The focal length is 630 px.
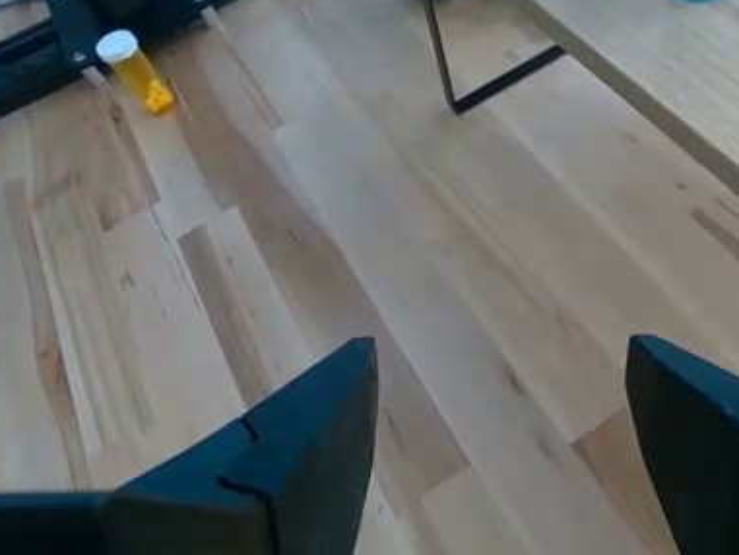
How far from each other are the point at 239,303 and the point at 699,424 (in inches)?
13.17

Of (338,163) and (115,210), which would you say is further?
(115,210)

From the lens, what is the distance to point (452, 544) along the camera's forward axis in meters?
0.288

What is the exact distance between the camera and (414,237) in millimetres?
379

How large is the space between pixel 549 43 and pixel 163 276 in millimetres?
307

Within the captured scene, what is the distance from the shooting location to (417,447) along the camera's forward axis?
1.034ft

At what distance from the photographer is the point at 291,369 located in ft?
1.171

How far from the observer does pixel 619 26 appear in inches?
8.82

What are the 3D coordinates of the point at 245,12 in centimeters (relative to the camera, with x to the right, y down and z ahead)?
(-10.4, -22.6, 54.4)

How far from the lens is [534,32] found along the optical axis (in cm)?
44.2

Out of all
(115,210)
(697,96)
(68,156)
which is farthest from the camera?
(68,156)

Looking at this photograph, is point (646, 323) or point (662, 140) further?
point (662, 140)

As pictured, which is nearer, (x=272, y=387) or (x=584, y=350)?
(x=584, y=350)

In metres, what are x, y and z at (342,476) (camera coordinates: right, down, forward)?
(-0.003, 0.026, 0.084)

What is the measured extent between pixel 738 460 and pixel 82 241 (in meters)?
0.452

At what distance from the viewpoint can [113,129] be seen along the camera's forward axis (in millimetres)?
506

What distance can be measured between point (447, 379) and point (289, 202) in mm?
165

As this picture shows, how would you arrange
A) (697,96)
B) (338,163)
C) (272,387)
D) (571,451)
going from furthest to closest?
(338,163), (272,387), (571,451), (697,96)

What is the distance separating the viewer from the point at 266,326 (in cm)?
37.6

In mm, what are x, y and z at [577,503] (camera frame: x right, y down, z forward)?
(95, 103, 281)

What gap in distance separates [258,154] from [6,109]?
0.244 m

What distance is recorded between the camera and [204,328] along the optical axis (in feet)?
1.272

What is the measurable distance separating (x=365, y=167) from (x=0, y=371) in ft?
0.834
